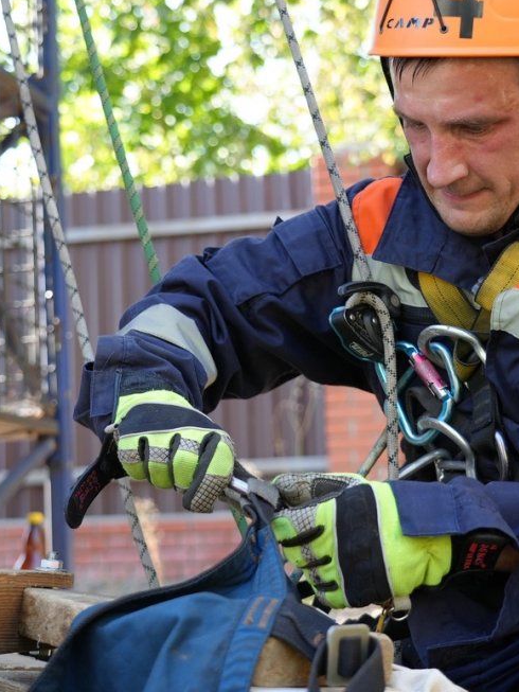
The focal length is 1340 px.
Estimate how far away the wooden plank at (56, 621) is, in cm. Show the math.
Opposite edges: (22, 600), (104, 600)
Physical size ≈ 13.5 cm
Size in the image = 104 - 22 = 82 px
Depth = focal length * physical size / size in the image = 1340 * 13.5 / 82 = 220.6 cm
